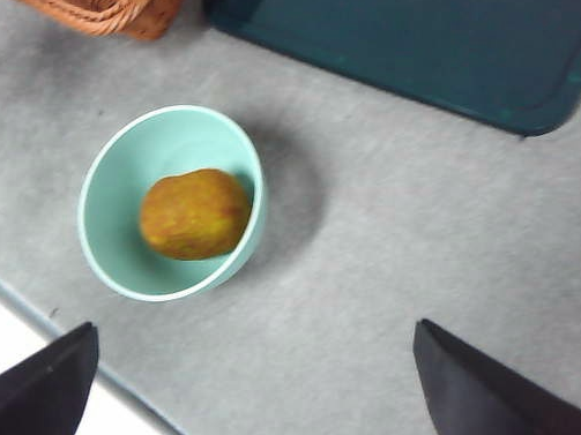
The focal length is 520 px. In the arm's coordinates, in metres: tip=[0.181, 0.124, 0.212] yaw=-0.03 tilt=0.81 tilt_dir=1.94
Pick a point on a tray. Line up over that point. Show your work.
Tray: at (421, 19)
Going straight down, the gripper lands at: (384, 381)
Offset right in the image: about 0.041 m
Offset up in the image: about 0.222 m
Image right, in the arm's axes = (cos(yaw), sin(yaw)) = (cos(-0.03), sin(-0.03)) = (1.000, -0.030)
Image up, in the arm's axes = (-sin(yaw), cos(yaw)) = (0.030, 1.000)
Move = offset right * image right + offset up * image up = 0.041 * (1.000, -0.030) + 0.222 * (0.030, 1.000) = (0.048, 0.221) m
Target = tip + move = (0.181, 0.124) + (0.048, 0.221) = (0.229, 0.345) m
Distance to move = sqrt(0.048^2 + 0.221^2) = 0.226 m
Already lined up (within 0.02 m)? 0.226 >= 0.02, so no
